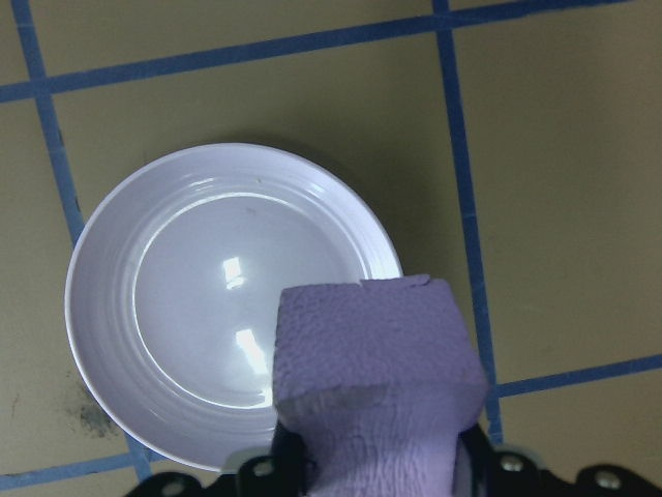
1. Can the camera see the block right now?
yes
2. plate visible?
yes
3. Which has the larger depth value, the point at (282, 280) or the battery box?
This photo doesn't show any battery box.
